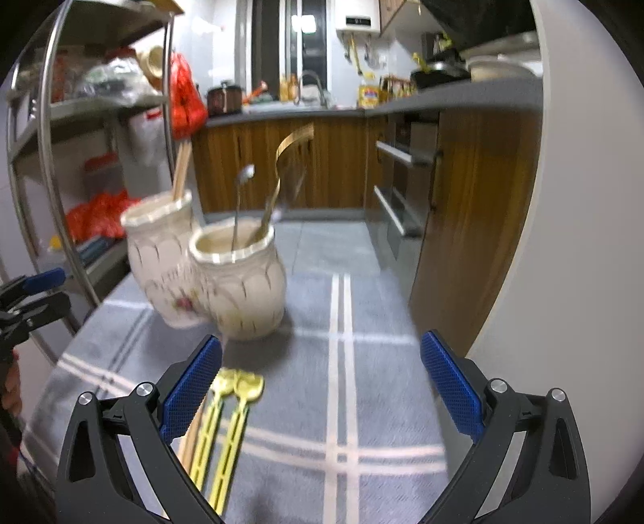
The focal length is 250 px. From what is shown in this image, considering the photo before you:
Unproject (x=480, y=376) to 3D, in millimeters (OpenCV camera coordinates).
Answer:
(57, 40, 70)

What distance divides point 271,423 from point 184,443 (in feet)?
0.251

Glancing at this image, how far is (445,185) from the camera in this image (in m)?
0.474

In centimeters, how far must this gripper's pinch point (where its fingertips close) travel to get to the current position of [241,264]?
9.9

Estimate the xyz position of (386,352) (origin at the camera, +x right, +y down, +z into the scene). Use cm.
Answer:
(6.1, 8.2, 22.3)

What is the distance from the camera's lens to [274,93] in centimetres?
179.3

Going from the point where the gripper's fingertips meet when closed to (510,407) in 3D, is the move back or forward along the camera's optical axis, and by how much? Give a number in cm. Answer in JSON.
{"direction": "back", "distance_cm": 7.9}

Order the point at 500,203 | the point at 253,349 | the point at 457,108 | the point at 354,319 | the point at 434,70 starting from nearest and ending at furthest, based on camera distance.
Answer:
the point at 253,349 → the point at 354,319 → the point at 500,203 → the point at 457,108 → the point at 434,70

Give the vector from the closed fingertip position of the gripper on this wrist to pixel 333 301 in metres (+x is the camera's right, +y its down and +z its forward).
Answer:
(0.011, 0.004, 0.156)

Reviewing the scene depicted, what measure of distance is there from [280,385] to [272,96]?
2.312 meters

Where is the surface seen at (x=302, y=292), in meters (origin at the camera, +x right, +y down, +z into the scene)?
(-0.025, 0.031, 0.299)

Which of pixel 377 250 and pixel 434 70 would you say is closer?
pixel 434 70

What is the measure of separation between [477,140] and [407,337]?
0.346m

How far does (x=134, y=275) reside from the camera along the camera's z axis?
0.203 m

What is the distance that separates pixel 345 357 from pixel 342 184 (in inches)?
60.01

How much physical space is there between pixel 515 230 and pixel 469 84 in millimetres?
245

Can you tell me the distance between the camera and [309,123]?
1.381 meters

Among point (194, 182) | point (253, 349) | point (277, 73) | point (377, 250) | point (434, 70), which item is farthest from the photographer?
point (277, 73)

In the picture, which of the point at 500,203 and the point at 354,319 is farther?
the point at 500,203

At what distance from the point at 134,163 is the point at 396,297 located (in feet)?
4.241

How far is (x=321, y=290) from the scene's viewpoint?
0.993 ft

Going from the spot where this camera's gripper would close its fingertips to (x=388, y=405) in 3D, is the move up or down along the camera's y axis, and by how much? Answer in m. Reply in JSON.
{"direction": "down", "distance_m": 0.077}

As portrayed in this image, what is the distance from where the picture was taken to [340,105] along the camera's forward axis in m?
1.739

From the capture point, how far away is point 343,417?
6.60 inches

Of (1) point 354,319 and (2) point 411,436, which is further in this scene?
(1) point 354,319

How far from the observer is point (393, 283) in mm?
315

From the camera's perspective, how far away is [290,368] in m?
0.210
